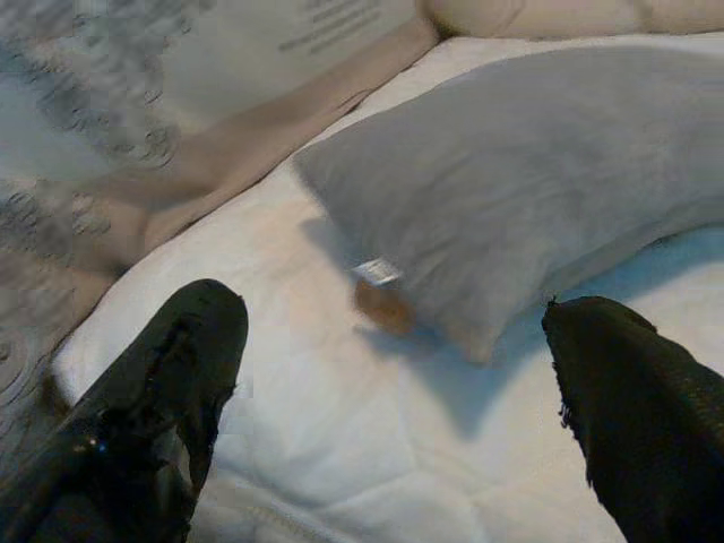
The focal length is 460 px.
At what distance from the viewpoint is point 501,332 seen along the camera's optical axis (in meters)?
0.260

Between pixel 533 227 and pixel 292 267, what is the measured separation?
25.0cm

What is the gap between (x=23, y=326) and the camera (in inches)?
14.30

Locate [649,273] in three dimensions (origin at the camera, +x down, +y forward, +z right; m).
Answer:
(0.006, 0.381, 0.241)

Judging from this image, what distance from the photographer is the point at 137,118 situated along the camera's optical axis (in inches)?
18.56

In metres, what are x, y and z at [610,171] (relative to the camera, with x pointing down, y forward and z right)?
(-0.058, 0.285, 0.155)

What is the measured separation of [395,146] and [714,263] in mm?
287

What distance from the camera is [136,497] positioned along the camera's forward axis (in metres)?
0.061

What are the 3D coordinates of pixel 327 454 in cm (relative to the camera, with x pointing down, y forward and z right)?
(13.6, 33.3, -2.3)

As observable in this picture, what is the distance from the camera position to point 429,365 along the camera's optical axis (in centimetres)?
34.7

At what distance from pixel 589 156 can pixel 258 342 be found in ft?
0.933

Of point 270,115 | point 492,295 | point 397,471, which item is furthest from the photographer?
point 270,115

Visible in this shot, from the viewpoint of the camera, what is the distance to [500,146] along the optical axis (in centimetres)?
30.1

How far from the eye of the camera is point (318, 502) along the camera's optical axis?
0.337 metres

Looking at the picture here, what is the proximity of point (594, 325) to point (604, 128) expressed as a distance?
0.261 meters

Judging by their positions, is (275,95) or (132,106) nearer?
(132,106)

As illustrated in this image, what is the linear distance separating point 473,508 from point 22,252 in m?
0.389

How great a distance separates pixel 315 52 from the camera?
69.4cm

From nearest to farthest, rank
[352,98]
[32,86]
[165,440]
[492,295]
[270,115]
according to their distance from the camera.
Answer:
[165,440], [492,295], [32,86], [270,115], [352,98]

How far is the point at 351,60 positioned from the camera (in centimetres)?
77.0

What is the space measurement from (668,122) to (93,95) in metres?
0.477

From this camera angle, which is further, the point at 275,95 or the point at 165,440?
the point at 275,95

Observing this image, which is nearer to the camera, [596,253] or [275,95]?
[596,253]
